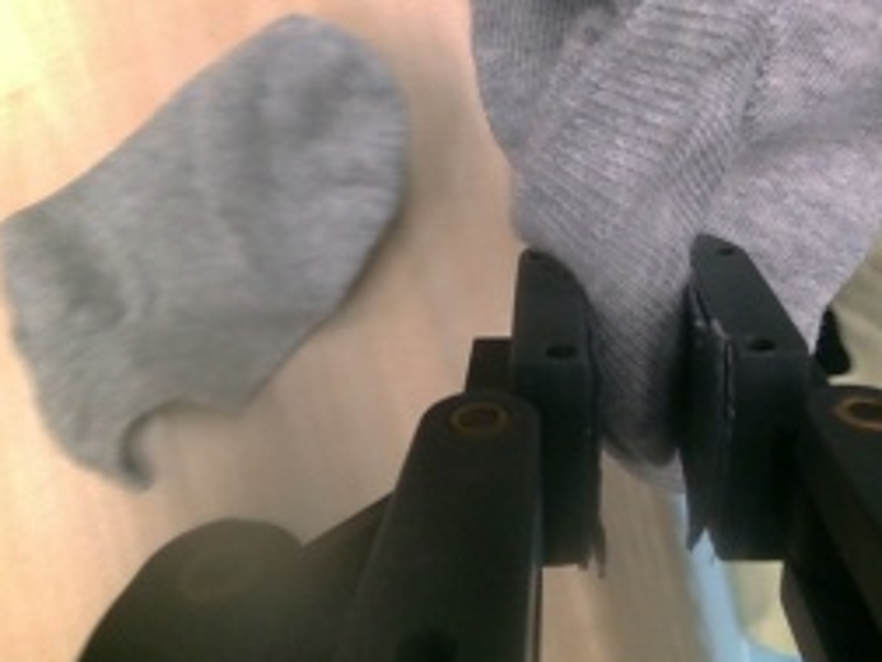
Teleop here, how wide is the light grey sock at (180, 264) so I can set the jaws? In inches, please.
2.9 in

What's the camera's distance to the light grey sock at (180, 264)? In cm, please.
21.2 cm

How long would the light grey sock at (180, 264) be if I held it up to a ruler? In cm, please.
13.2 cm

